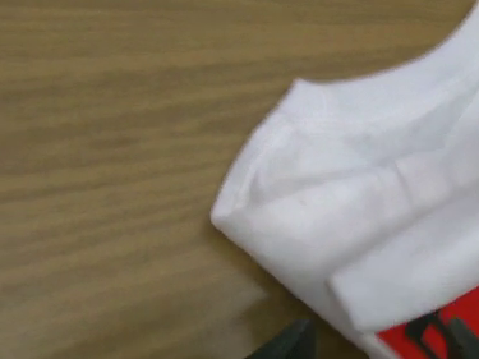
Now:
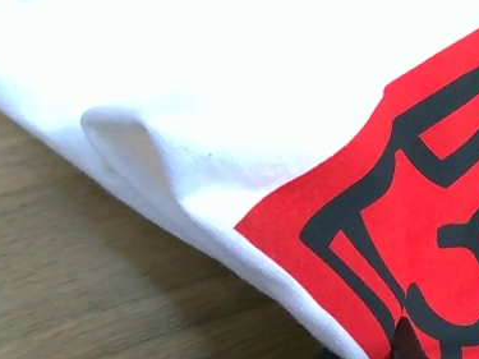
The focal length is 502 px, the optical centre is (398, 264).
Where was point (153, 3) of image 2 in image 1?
[319, 196]
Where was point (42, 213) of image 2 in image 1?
[269, 314]
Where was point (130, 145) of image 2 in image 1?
[316, 274]
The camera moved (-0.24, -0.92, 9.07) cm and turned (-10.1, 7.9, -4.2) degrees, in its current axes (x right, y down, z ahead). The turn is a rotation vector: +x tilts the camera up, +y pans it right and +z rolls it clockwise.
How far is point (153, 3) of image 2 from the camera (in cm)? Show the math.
Match in image 1: (319, 196)
Lens distortion: small
Corrected for the turn = (319, 196) rotated by (10.1, -7.9, 4.2) degrees = (250, 90)
Parallax in x = 250 - 153 = 97 px
Pixels from centre = 250 - 398 = -148 px
Depth = (focal length * move right - pixels from centre * move ahead) / parallax = (502 * (-0.24) - (-148) * 9.07) / 97 = (-120.48 - (-1342.36)) / 97 = 1221.88 / 97 = 12.6 cm
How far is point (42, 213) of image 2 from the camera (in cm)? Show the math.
Match in image 1: (269, 314)
Lens distortion: small
Corrected for the turn = (269, 314) rotated by (10.1, -7.9, 4.2) degrees = (192, 213)
Parallax in x = 192 - 42 = 150 px
Pixels from centre = 192 - 398 = -206 px
Depth = (focal length * move right - pixels from centre * move ahead) / parallax = (502 * (-0.24) - (-206) * 9.07) / 150 = (-120.48 - (-1868.42)) / 150 = 1747.94 / 150 = 11.7 cm
